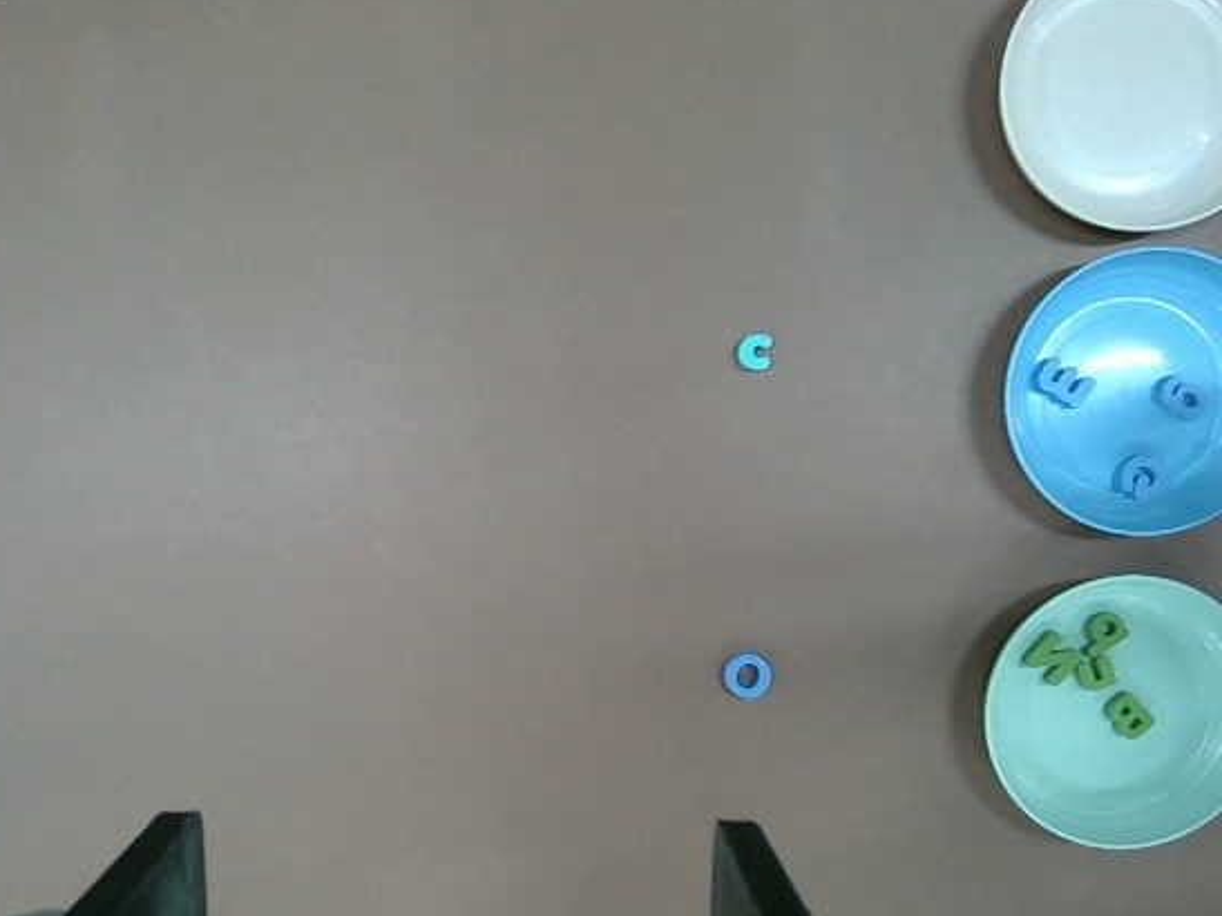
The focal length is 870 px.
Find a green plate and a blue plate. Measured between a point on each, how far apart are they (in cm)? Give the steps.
Green plate: pixel (1100, 783), depth ≈ 63.3 cm
Blue plate: pixel (1115, 369), depth ≈ 61.1 cm
Gap across the image ≈ 30.1 cm
Depth gap = 63.3 − 61.1 = 2.2 cm
Straight-line distance = √(gap across the image² + depth gap²) = √(30.1² + 2.2²) = 30.2 cm
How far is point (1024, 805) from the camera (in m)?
0.614
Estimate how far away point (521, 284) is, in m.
0.624
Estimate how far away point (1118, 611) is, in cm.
62.0
